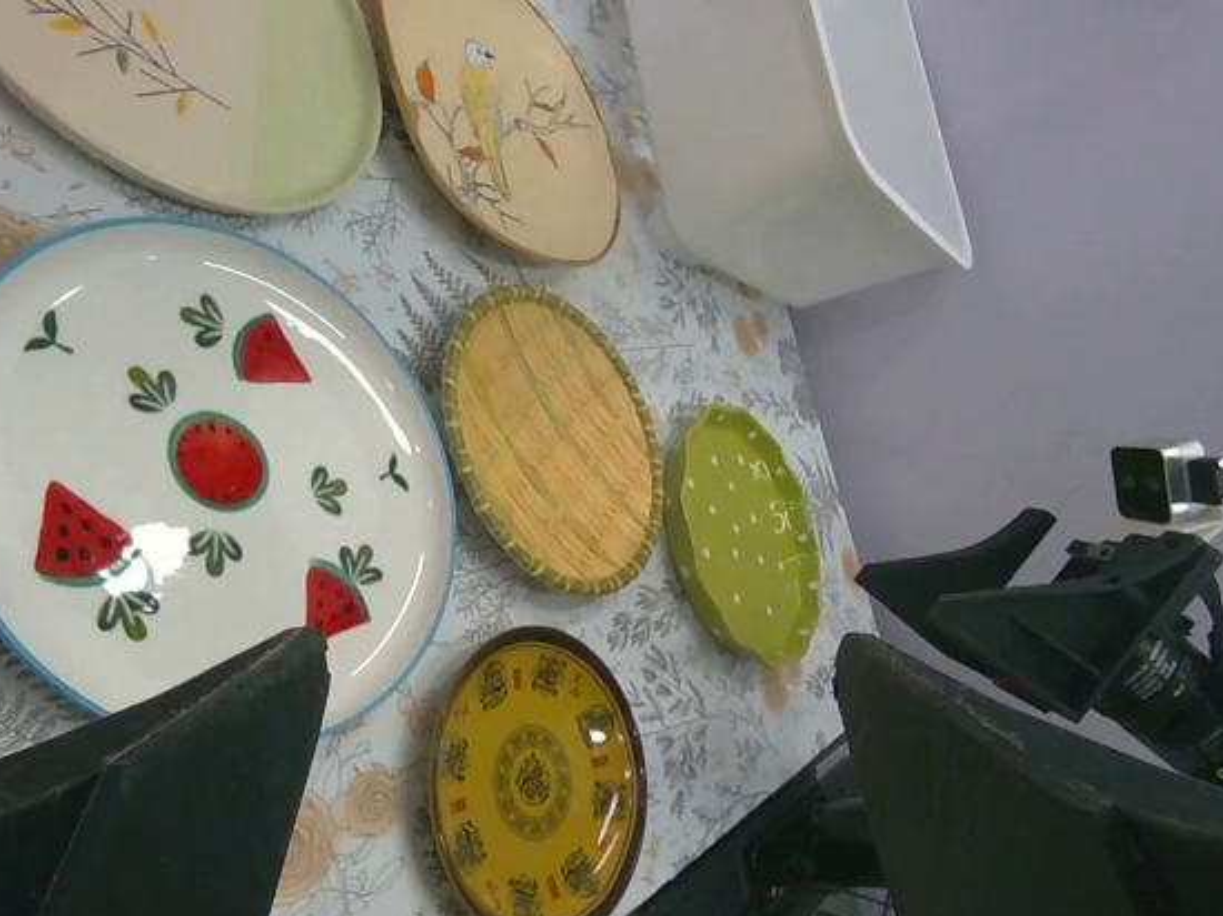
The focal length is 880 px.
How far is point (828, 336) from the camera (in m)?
0.869
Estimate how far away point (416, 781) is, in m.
0.383
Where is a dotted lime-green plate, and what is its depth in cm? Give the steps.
Location: (743, 530)
Edge pixels: (709, 407), (774, 668)
Size in pixels = √((774 − 709)² + (668 − 407)²) = 269 px
Actual size ≈ 19.3 cm
Distance = focal length × actual size ÷ size in pixels = 880 × 19.3 ÷ 269 = 63.1 cm
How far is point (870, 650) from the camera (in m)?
0.132
